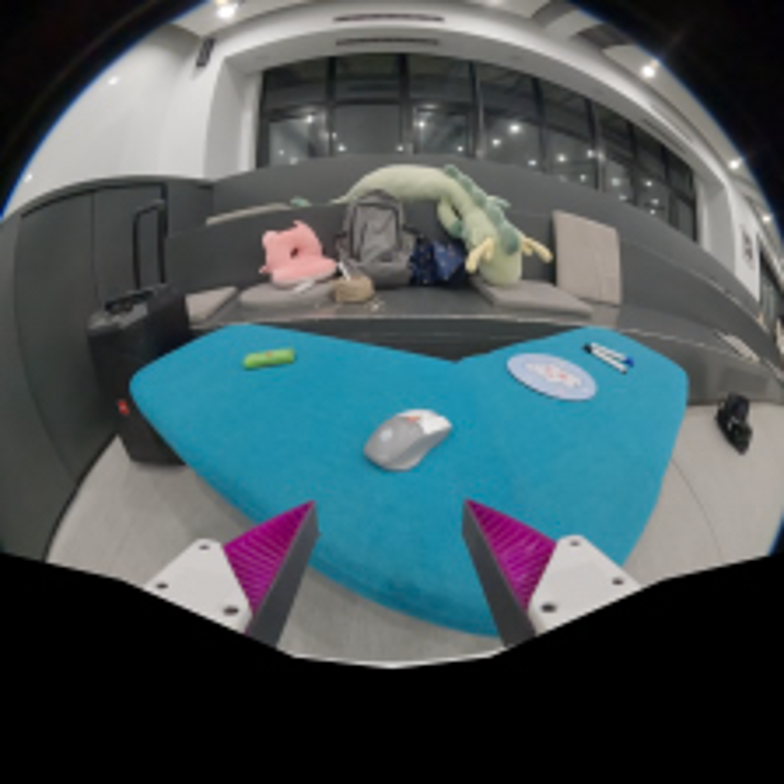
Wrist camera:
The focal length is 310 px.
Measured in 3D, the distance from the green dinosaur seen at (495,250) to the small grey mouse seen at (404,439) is 1003 mm.
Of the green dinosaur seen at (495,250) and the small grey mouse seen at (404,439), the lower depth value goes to the small grey mouse.
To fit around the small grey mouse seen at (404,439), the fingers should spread 57 mm.
